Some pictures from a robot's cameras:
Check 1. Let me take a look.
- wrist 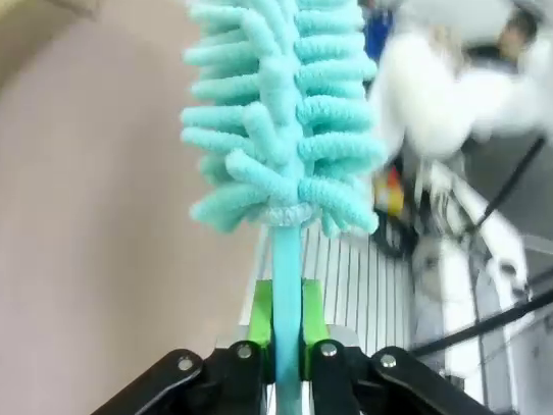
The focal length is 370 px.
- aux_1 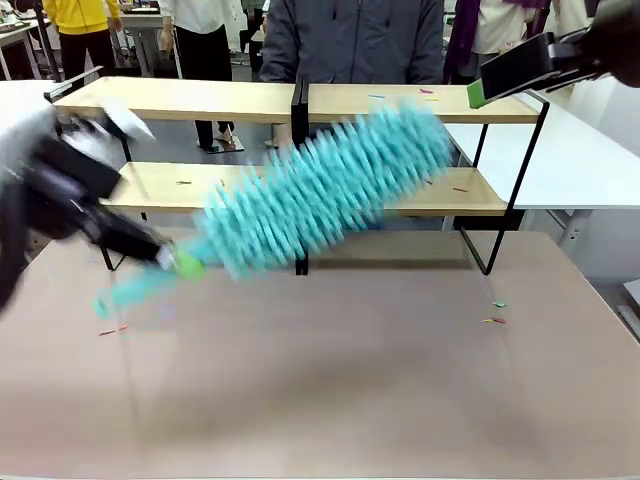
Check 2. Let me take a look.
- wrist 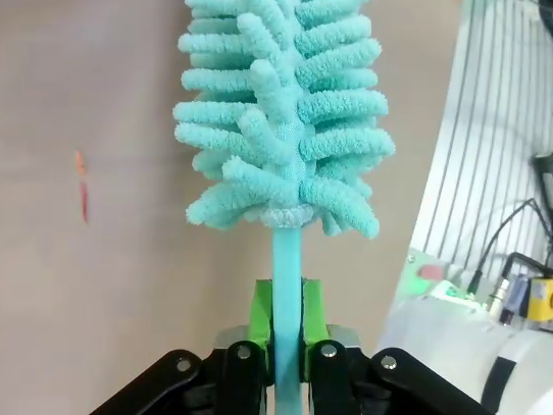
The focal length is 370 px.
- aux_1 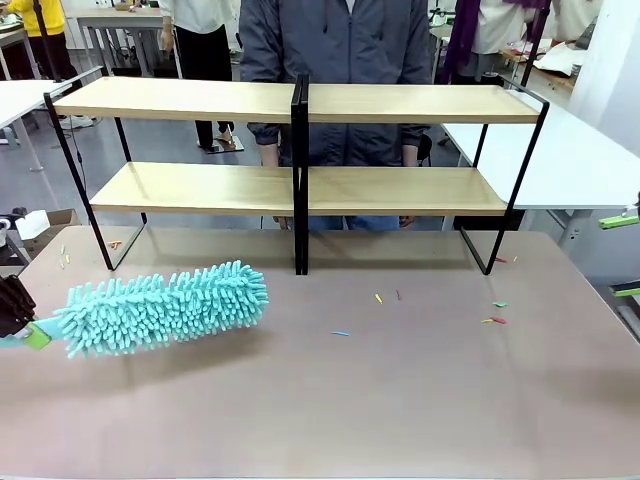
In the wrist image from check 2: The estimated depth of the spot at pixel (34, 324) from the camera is 20.9 cm.
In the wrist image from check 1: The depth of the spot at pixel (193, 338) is 41.8 cm.
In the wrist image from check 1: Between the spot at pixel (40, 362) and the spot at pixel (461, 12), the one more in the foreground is the spot at pixel (40, 362).
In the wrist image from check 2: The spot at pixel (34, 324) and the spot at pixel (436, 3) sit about 46.2 cm from each other.
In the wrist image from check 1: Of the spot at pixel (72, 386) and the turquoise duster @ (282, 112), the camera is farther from the spot at pixel (72, 386).
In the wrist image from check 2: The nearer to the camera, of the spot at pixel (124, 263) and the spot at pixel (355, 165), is the spot at pixel (355, 165).
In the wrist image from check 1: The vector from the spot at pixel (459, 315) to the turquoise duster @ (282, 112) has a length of 85.8 cm.
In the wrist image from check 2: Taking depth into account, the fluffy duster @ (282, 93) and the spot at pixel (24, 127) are 20.5 cm apart.
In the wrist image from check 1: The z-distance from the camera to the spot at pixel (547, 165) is 236.8 cm.
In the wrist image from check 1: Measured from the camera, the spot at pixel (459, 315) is 78.6 cm away.
